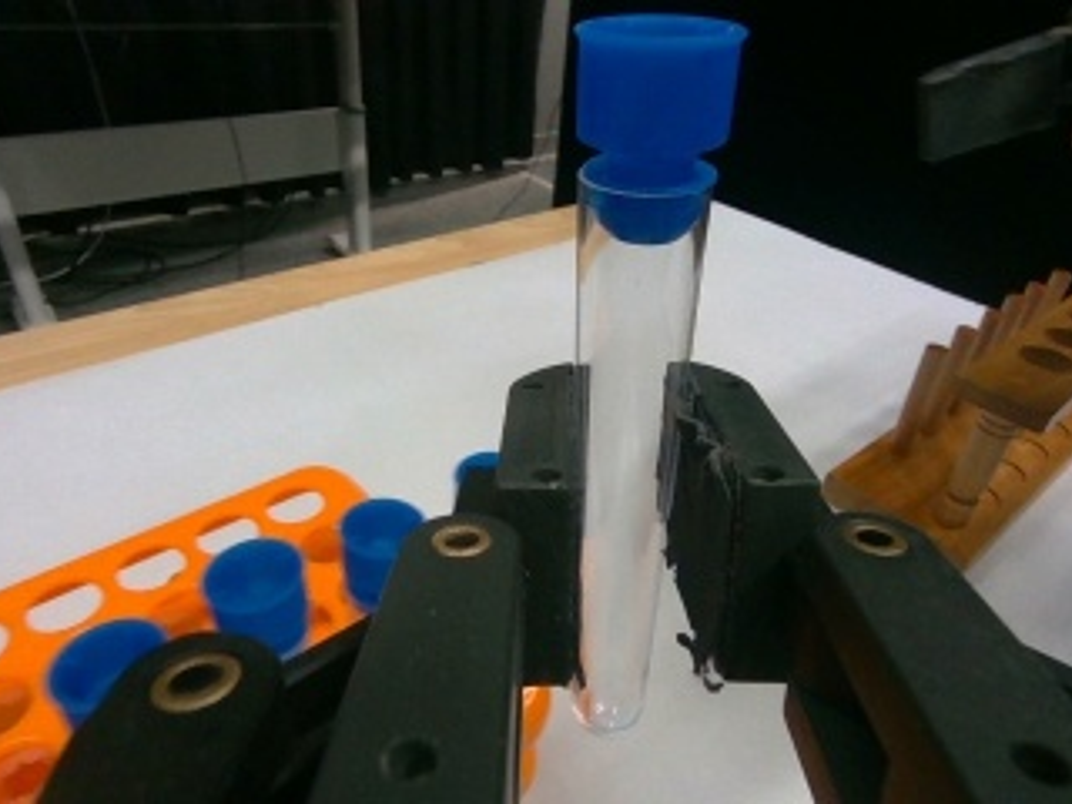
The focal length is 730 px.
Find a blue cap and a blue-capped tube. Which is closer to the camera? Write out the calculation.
Blue cap: at (252, 581), depth ~ 11.9 cm
Blue-capped tube: at (658, 58), depth ~ 6.0 cm
Comparison: 6.0 < 11.9
Answer: blue-capped tube
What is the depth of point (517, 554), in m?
0.069
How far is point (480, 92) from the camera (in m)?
2.498
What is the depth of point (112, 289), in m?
1.710
